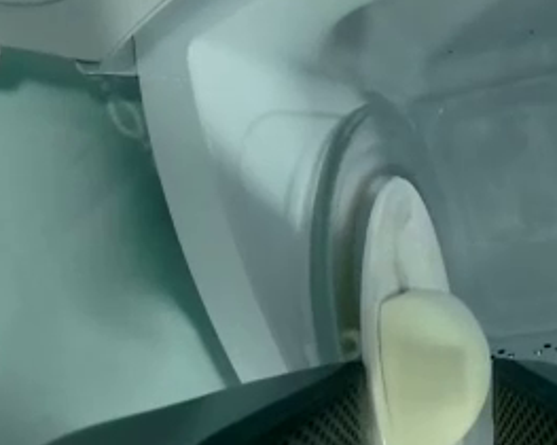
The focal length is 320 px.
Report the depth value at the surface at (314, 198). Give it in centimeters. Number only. 13
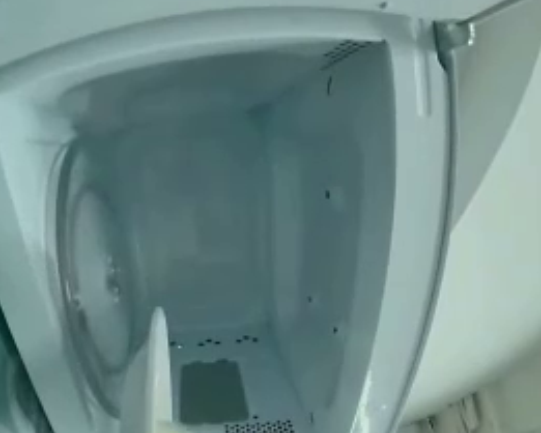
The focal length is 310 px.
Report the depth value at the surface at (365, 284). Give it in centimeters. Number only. 19
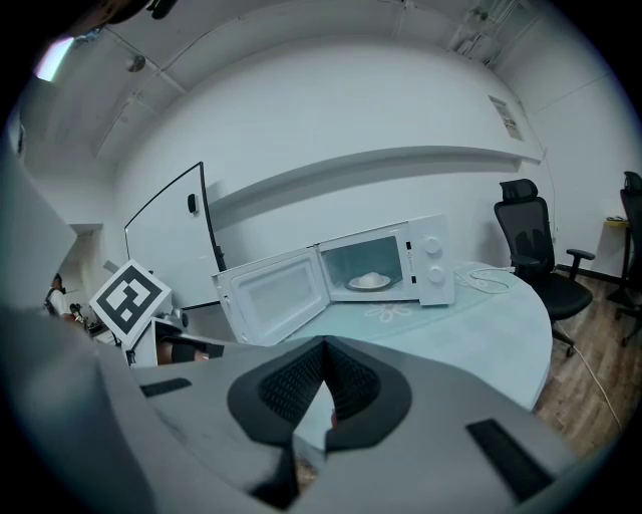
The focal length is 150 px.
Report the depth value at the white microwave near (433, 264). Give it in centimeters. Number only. 34
